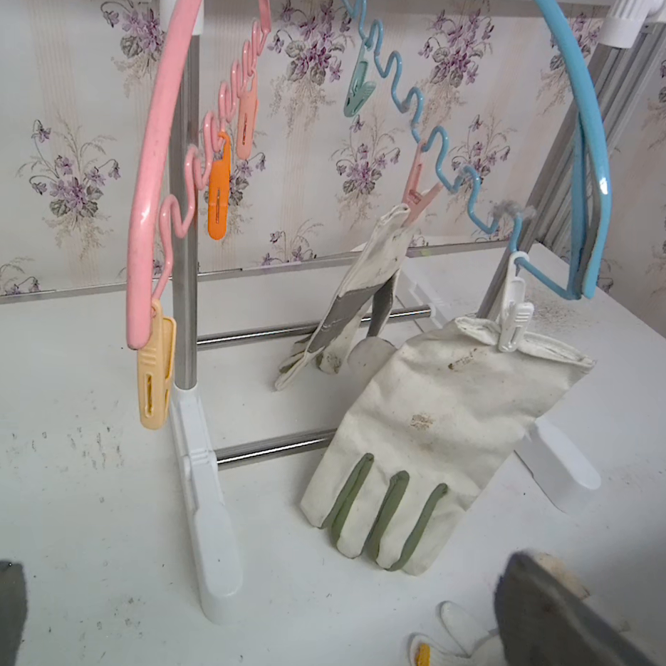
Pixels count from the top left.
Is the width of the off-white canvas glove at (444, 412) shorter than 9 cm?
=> No
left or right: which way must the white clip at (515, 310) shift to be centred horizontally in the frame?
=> Left
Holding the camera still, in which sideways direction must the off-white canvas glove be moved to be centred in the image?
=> Left
